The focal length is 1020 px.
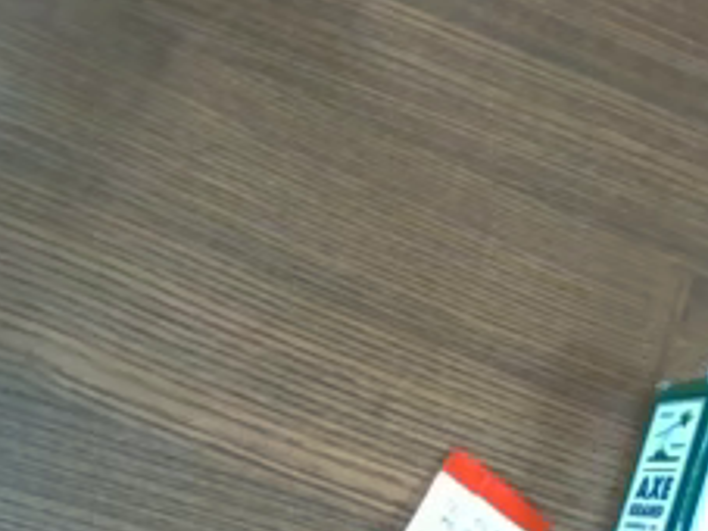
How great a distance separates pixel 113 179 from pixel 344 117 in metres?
0.065

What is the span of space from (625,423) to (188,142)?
144mm

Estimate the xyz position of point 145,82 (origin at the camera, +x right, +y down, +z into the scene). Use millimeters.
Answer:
(-55, -47, 276)

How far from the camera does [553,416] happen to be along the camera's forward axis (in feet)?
0.922

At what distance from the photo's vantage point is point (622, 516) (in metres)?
0.270

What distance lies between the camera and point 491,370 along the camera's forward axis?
11.02 inches

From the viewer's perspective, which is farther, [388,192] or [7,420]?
[388,192]

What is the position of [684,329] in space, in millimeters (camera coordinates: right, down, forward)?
(98, 19, 297)

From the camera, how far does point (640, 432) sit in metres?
0.286

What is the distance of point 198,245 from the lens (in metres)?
0.269

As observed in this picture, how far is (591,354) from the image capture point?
288 mm

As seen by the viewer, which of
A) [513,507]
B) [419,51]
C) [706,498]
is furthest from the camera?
[419,51]

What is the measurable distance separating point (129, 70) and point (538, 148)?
0.380ft

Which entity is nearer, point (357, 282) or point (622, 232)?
point (357, 282)

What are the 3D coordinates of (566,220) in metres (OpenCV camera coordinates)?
(0.062, -0.013, 0.296)

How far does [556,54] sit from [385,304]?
0.094 m

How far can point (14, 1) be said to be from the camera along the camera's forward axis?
273 mm

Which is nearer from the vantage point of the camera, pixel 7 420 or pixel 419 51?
pixel 7 420

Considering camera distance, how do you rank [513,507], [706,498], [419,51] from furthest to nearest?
1. [419,51]
2. [513,507]
3. [706,498]

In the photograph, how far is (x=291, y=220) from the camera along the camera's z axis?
277 millimetres

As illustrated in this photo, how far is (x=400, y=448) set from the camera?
26.9cm

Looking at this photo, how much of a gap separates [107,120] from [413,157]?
8.3cm

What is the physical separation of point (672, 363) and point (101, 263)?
16.3 cm
